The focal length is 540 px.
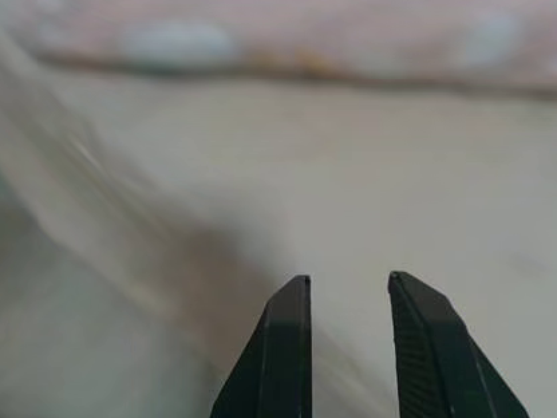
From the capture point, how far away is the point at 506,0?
0.997 feet

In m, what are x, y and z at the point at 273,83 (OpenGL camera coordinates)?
(-0.003, 0.078, -0.339)

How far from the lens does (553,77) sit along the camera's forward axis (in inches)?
12.77

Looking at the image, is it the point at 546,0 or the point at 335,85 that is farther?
the point at 335,85

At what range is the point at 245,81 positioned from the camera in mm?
337

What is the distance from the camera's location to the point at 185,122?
369mm

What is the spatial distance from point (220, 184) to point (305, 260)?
0.249ft

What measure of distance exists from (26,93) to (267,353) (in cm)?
35.5

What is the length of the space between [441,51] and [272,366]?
10.90 inches

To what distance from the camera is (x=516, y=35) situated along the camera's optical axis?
12.19 inches

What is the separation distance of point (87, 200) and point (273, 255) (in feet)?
0.529

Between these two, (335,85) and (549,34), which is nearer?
(549,34)

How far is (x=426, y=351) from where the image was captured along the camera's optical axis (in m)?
0.081

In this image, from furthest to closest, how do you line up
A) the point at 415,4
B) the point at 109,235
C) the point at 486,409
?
1. the point at 109,235
2. the point at 415,4
3. the point at 486,409

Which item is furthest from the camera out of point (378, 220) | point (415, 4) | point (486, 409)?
point (378, 220)

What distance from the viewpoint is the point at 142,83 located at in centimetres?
33.9

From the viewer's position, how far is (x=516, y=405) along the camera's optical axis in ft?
0.235

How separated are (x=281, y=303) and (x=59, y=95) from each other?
320 mm

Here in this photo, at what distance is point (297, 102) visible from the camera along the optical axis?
378 mm

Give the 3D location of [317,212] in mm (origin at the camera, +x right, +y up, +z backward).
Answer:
(27, -2, -358)

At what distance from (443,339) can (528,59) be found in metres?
0.286

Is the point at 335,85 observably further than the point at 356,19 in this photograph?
Yes

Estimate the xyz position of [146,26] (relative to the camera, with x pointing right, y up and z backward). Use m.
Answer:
(-0.075, 0.104, -0.311)
